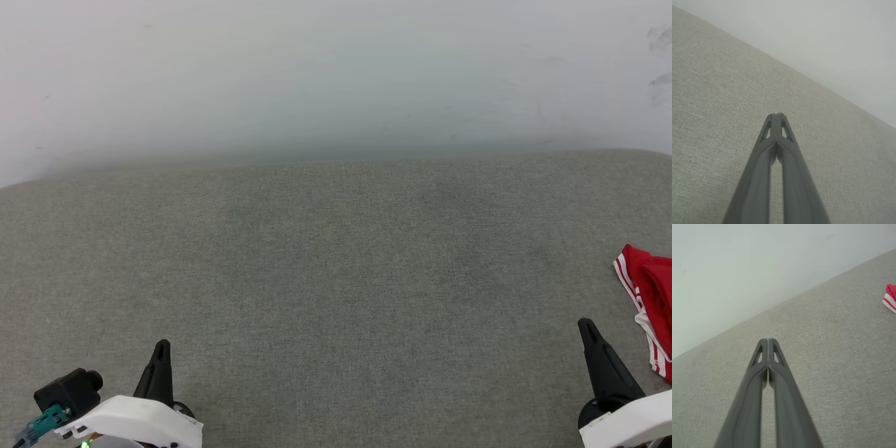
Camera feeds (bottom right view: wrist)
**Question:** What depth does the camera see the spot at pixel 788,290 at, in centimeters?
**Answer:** 66.1 centimeters

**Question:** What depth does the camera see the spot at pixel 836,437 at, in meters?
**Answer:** 0.178 meters

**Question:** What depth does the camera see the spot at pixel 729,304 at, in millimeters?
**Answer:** 692 millimeters

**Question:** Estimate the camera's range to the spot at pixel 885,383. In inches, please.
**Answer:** 7.6 inches

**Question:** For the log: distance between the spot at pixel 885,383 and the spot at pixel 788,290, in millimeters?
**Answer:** 543 millimeters

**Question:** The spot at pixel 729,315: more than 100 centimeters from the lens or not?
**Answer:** No

